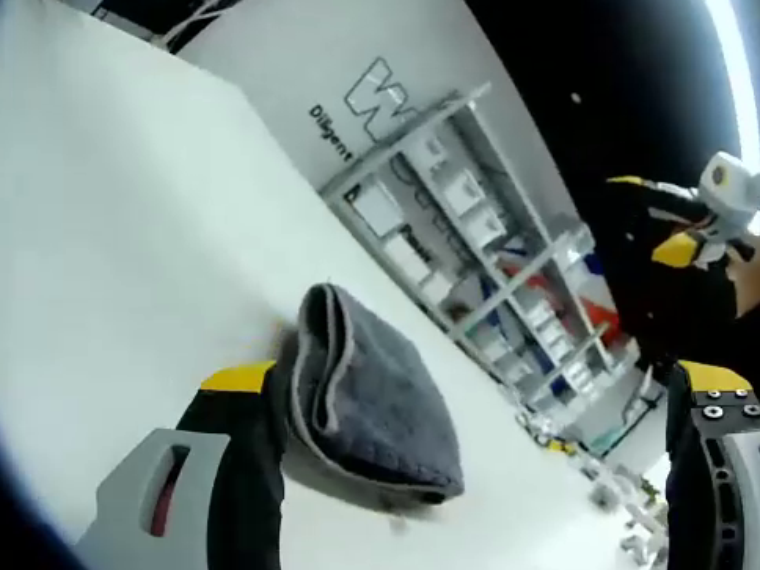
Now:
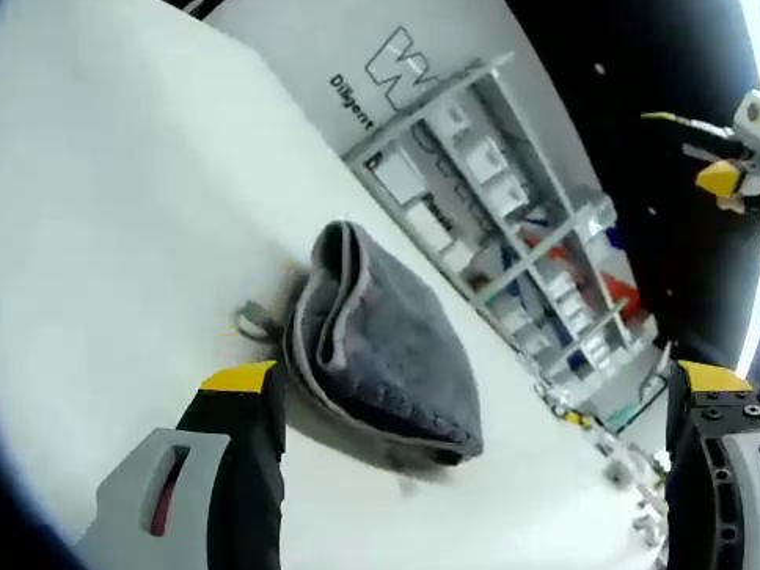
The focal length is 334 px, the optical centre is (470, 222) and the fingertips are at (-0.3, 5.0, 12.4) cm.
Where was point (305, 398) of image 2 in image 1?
[303, 452]
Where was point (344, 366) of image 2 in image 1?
[338, 429]
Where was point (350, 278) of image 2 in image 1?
[337, 347]
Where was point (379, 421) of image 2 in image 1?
[371, 473]
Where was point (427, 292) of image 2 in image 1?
[407, 347]
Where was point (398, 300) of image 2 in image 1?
[381, 361]
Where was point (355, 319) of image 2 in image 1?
[344, 385]
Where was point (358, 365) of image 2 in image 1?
[350, 426]
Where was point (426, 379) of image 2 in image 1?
[409, 433]
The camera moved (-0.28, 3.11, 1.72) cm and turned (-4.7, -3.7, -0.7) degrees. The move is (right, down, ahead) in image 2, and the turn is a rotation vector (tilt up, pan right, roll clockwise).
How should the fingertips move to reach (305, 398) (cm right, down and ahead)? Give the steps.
Same point in image 1: (303, 452)
Lens distortion: too large to triangulate
Depth ≈ 15.5 cm
Right of the camera ≈ -9.4 cm
Down from the camera ≈ 10.1 cm
From the fingertips = (right, down, depth) − fingertips = (-9.4, 10.1, 15.5) − (-0.3, 5.0, 12.4) = (-9.1, 5.1, 3.1) cm
Is that point where the fingertips would close? no
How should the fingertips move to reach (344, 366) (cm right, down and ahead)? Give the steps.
Same point in image 1: (338, 429)
Lens distortion: too large to triangulate
Depth ≈ 14.7 cm
Right of the camera ≈ -6.3 cm
Down from the camera ≈ 7.2 cm
From the fingertips = (right, down, depth) − fingertips = (-6.3, 7.2, 14.7) − (-0.3, 5.0, 12.4) = (-6.0, 2.2, 2.3) cm
Is that point where the fingertips would close? no
